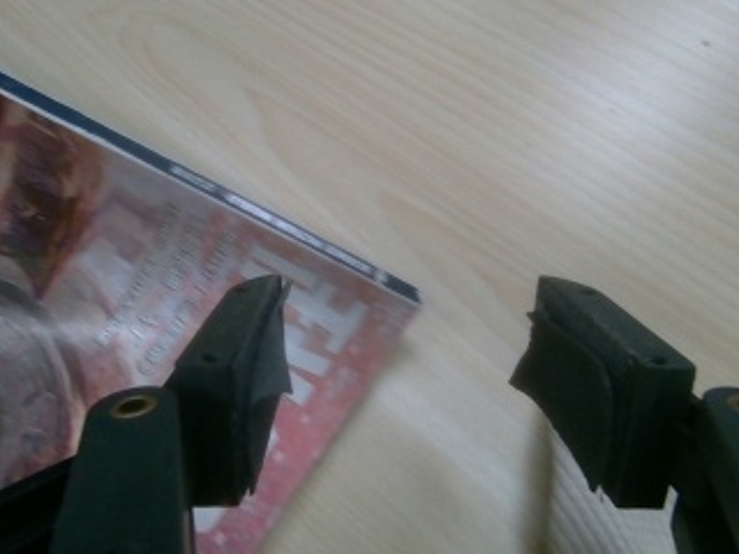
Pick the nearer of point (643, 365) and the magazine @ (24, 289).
Point (643, 365) is closest.
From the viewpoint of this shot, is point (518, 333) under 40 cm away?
Yes.
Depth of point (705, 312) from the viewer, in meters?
Roughly 0.186 m.
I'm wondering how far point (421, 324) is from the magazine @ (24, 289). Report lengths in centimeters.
Close to 13.9 cm.
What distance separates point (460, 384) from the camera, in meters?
The depth is 0.169 m.
